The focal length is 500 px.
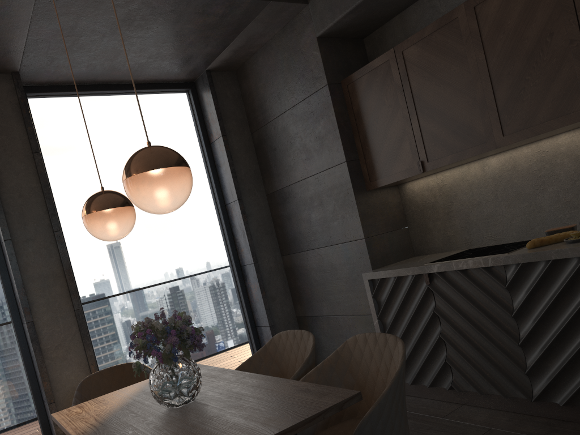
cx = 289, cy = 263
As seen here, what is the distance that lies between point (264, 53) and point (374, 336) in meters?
3.06

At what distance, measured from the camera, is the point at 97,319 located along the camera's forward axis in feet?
13.4

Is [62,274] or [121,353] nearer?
[62,274]

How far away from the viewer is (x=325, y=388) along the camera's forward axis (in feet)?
5.91

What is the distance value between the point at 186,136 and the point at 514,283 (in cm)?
319

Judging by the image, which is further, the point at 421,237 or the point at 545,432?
the point at 421,237

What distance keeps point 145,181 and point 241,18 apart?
2.57 m

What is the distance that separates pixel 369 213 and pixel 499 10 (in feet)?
5.23

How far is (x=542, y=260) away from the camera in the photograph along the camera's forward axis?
8.67ft

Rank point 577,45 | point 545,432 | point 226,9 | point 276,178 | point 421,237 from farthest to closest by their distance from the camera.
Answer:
point 276,178 → point 421,237 → point 226,9 → point 545,432 → point 577,45

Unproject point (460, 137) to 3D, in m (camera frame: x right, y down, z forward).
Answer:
(1.06, -0.79, 3.12)

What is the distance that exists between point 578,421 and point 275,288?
2724 mm

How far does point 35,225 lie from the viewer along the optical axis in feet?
12.0

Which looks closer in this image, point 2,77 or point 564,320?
point 564,320

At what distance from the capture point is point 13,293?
3741mm

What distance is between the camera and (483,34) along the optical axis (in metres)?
2.85

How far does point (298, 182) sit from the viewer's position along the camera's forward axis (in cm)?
433

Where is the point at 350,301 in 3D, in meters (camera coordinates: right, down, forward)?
(0.50, 0.31, 4.11)

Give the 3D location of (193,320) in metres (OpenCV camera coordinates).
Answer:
(-0.87, 0.52, 4.54)

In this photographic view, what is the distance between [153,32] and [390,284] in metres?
2.48

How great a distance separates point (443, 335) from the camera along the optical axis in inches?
129

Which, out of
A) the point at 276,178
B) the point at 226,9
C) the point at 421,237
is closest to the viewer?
the point at 226,9

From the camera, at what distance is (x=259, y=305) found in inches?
185
